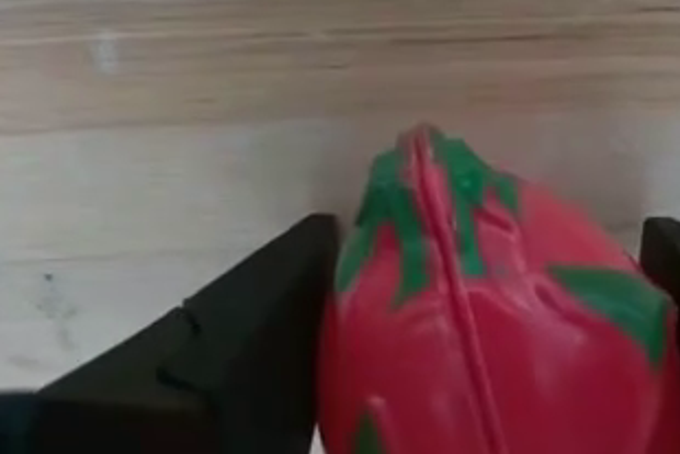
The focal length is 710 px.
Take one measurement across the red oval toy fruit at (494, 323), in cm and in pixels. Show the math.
Actual size ≈ 3.9 cm
Opposite edges: (325, 323), (672, 323)
Apparent size = 672 - 325 = 347 px
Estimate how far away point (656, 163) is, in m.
0.109
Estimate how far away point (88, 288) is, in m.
0.110
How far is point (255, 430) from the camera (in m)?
0.068
